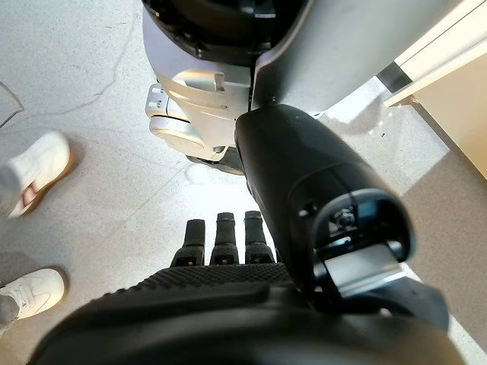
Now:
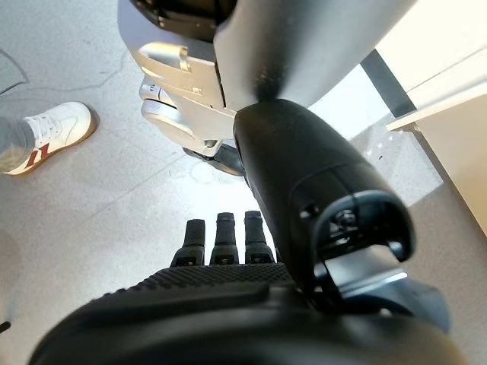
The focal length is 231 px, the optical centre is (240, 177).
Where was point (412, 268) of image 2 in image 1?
[430, 241]
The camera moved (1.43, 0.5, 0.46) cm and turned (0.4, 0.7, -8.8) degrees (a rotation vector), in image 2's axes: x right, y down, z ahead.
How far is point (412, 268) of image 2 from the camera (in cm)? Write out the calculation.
Match in image 1: (430, 241)
Lens distortion: small
Corrected for the turn = (430, 241) rotated by (-0.4, -0.7, 8.8) degrees = (414, 270)
Disparity in x = 414 - 412 = 2 px, too small to triangulate
Estimated depth ~ 76.6 cm
